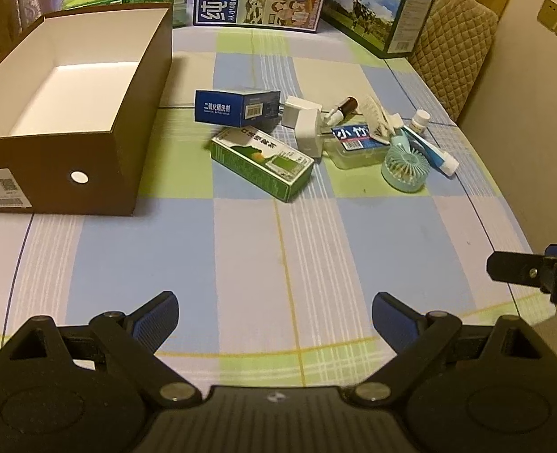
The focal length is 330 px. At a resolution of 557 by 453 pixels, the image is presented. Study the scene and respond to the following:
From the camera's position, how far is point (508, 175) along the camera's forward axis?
2.974ft

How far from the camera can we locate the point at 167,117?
436 millimetres

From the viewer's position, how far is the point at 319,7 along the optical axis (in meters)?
0.614

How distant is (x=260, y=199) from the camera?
379 millimetres

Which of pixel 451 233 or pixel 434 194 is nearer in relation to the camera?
pixel 451 233

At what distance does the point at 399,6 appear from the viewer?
1.769 ft

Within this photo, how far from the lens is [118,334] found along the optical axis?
0.274ft

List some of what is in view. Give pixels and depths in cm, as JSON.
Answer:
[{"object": "open brown box", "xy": [56, 108], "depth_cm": 41.2}]

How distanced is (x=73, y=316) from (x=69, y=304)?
0.014 meters

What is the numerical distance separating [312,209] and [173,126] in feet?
0.731

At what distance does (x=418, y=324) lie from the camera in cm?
9.6

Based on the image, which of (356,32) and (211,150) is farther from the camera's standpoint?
(356,32)

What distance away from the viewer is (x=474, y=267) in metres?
0.372

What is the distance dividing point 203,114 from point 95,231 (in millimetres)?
179

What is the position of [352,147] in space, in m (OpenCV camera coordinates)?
(0.096, -0.102, 0.415)

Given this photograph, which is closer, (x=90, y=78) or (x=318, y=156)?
(x=318, y=156)

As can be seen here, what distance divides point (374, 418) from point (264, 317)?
0.254 m

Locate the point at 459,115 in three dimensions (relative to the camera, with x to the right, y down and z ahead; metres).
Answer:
(0.691, -0.414, 1.081)
